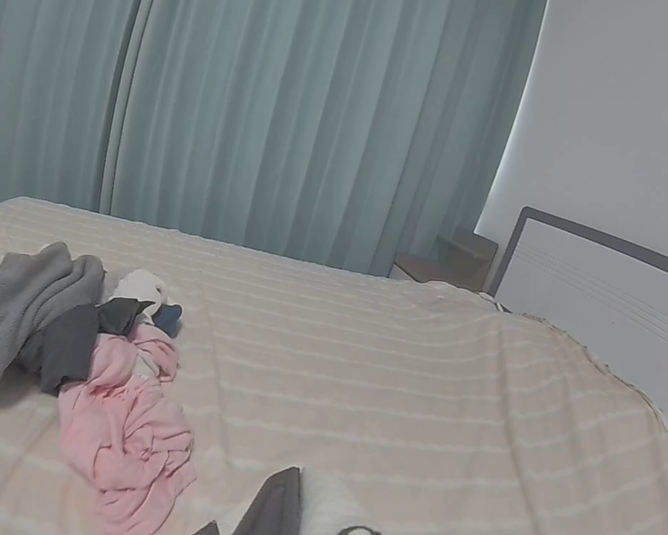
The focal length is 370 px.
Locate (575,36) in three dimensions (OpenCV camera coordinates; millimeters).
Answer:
(1089, -1026, 1331)

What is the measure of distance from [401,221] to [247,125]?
0.839 m

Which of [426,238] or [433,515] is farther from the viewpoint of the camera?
[426,238]

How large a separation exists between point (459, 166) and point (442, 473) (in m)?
1.512

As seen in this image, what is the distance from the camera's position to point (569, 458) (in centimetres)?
57.6

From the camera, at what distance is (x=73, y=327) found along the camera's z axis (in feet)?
1.196

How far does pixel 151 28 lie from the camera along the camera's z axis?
1160mm

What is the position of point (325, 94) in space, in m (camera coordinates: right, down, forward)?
(-0.027, -0.698, 1.416)

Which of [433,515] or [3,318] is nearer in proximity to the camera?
[3,318]

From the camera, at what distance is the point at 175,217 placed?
144.0 centimetres

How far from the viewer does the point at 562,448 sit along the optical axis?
1.973ft

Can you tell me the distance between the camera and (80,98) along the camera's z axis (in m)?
1.182

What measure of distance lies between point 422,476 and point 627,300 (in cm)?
94.0

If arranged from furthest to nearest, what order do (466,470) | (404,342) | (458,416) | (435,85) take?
1. (435,85)
2. (404,342)
3. (458,416)
4. (466,470)

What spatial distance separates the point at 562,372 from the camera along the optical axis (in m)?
0.799

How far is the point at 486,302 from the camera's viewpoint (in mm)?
1472

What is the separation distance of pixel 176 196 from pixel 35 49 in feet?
2.836

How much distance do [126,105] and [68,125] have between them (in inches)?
10.23

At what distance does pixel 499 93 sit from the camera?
64.22 inches

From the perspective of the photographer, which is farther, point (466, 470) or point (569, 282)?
point (569, 282)

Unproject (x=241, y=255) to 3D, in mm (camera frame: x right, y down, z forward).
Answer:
(-304, -40, 1188)

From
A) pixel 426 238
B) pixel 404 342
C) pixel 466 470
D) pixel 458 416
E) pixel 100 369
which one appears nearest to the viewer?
pixel 100 369

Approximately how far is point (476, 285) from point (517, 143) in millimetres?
713
